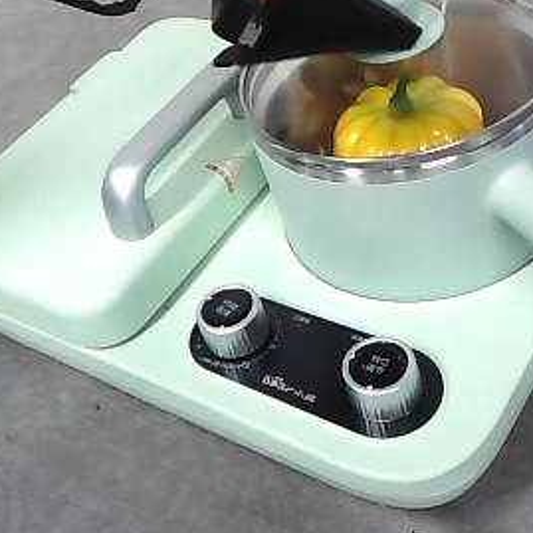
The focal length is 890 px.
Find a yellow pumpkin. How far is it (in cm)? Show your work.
Pixel: (409, 113)
Opposite edges: (335, 125), (476, 102)
Size in pixels = √((476 - 335)² + (125 - 102)²) = 143 px
Physical size ≈ 7.3 cm
Distance = focal length × physical size / size in pixels = 890 × 7.3 / 143 = 45.4 cm
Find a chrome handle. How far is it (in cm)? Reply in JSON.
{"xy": [214, 84], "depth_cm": 48.9}
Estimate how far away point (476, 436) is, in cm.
37.4
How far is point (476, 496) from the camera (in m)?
0.413
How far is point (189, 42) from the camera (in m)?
0.603
